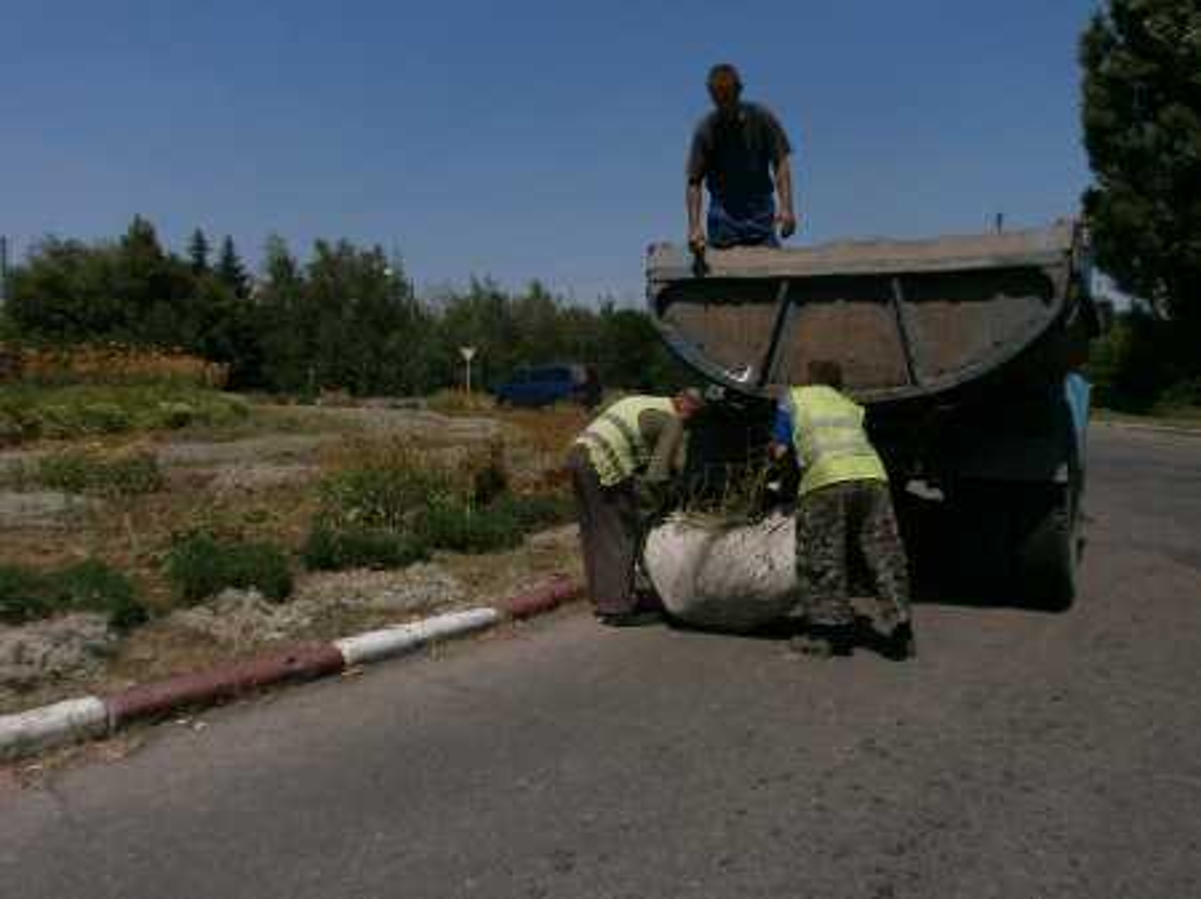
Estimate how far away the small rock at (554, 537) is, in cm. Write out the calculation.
Endpoints: (526, 540), (577, 534)
Real size ≈ 37.1 cm
Size in the image = √((577 - 526)² + (540 - 534)²) = 51 px
Focal length ≈ 1170 px
Distance from the camera = focal length · real size / size in the image = 1170 · 37.1 / 51 = 851.1 cm
